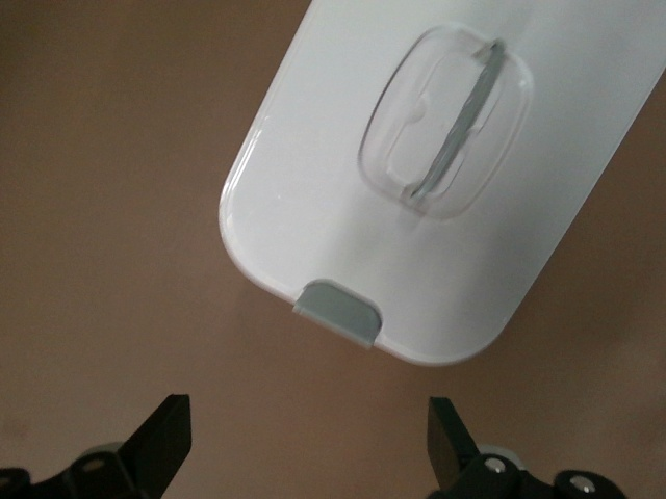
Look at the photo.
what sideways move puts the gripper in line with the thin grey handle at (493, 51)? Tell me briefly.
Just about 0.115 metres right.
How far must the jaws travel forward to reach the level of the thin grey handle at (493, 51)? Tell me briefly.
Estimated 0.120 metres.
